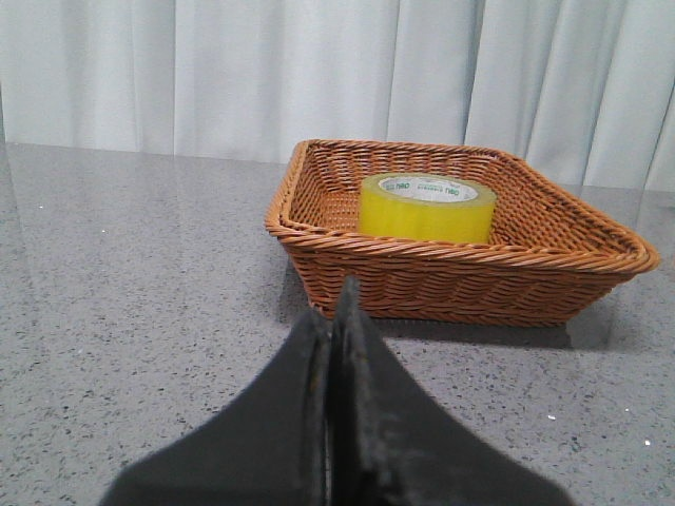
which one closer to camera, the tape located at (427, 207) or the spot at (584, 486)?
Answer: spot at (584, 486)
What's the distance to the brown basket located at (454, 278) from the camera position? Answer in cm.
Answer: 31.2
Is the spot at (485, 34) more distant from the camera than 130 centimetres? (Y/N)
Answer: N.
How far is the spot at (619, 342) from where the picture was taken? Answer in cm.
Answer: 34.0
